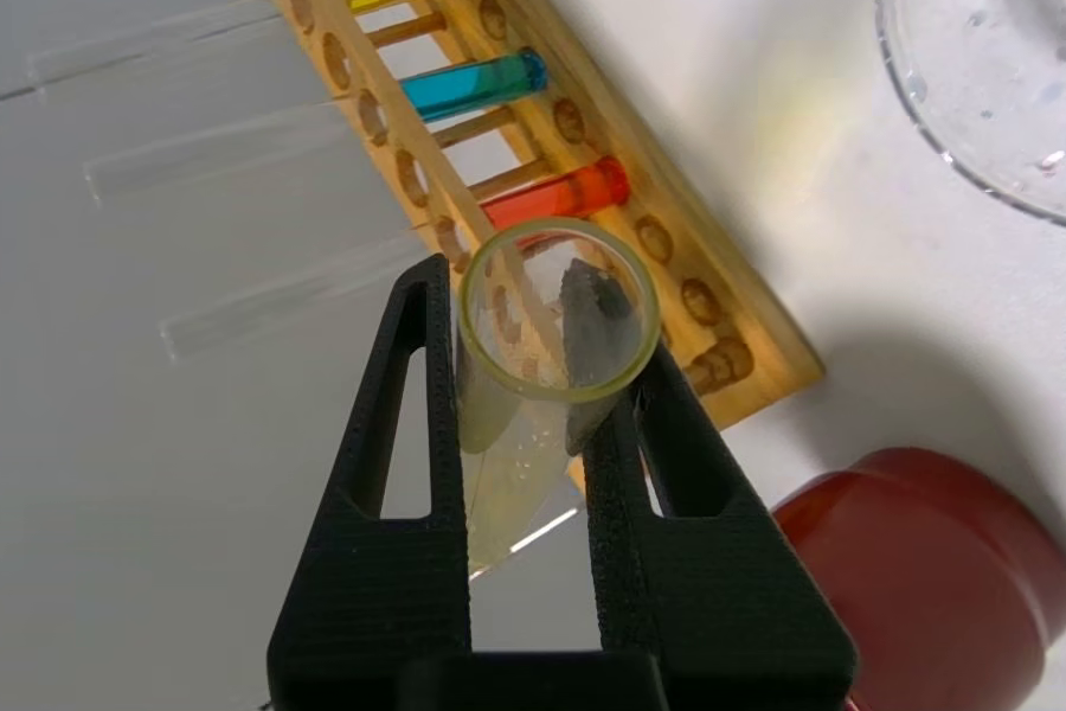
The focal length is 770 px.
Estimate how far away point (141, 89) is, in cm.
50.0
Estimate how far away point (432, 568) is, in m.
0.076
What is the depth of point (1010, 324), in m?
0.200
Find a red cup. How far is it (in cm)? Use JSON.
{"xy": [942, 571], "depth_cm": 20.1}
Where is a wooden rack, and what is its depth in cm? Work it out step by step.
Location: (736, 343)
Opposite edges: (408, 216), (598, 68)
Apparent size = √((598 − 408)² + (216 − 68)²) = 241 px
True size ≈ 9.3 cm
Distance from the camera = focal length × true size ÷ apparent size = 770 × 9.3 ÷ 241 = 29.7 cm
